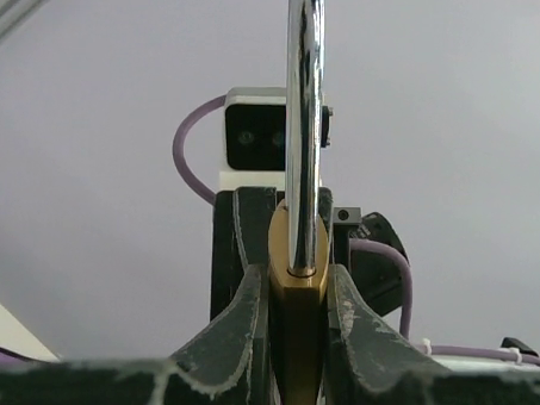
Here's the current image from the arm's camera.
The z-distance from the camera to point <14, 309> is 28 inches.
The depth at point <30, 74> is 28 inches.
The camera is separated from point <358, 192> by 28 inches.
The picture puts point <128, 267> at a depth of 28 inches.
